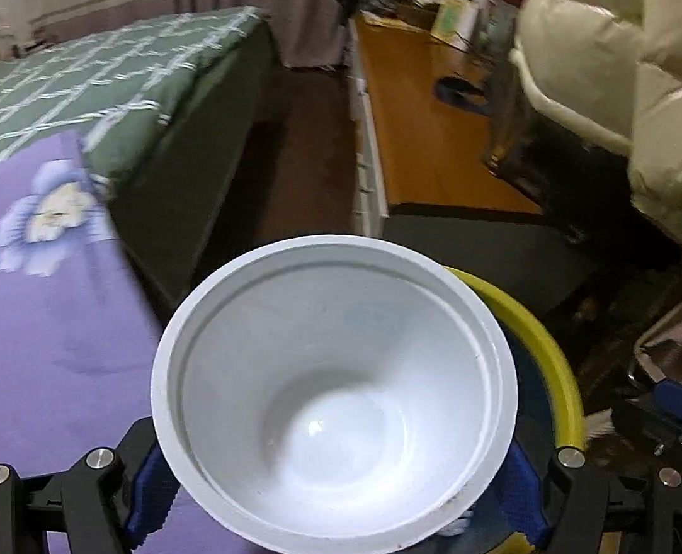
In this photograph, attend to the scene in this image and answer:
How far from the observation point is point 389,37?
1.257 metres

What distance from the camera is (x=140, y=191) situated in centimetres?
65.0

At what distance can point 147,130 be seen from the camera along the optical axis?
0.690m

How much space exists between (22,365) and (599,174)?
506 mm

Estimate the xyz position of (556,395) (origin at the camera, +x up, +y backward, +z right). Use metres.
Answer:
(-0.081, -0.230, 0.150)

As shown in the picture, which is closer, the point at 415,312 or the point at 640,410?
the point at 415,312

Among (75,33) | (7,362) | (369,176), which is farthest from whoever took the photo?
(75,33)

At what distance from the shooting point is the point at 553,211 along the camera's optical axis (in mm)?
420

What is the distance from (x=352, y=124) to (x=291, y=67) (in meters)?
0.968

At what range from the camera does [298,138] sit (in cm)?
183.7

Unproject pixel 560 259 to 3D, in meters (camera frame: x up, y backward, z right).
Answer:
(0.032, -0.613, 0.392)

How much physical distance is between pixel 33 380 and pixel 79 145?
245mm

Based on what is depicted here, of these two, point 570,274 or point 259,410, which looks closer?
point 259,410

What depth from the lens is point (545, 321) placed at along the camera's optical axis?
66.6cm

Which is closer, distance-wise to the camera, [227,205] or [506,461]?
[506,461]

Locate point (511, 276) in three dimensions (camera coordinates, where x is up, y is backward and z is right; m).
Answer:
(0.001, -0.650, 0.306)

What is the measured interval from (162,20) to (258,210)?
1285 mm

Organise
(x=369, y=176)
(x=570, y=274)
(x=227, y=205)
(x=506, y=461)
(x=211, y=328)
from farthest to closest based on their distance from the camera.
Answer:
(x=227, y=205) → (x=369, y=176) → (x=570, y=274) → (x=211, y=328) → (x=506, y=461)

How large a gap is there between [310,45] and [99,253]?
8.728 feet

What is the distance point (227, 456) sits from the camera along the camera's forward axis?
94mm

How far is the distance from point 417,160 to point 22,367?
61.8cm

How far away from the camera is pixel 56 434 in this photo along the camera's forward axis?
141 mm

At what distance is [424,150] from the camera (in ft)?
2.153
